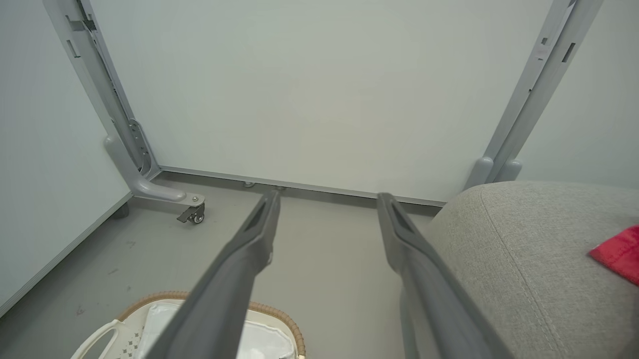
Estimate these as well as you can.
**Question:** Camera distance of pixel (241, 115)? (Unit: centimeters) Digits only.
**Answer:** 62.9

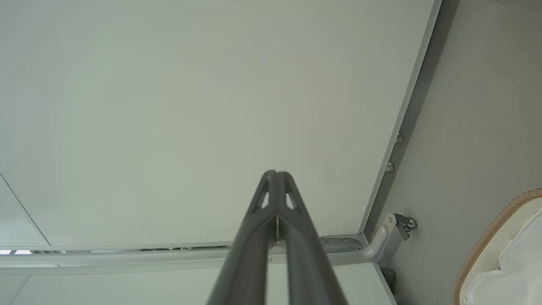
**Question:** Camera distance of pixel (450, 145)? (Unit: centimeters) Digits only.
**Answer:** 57.9

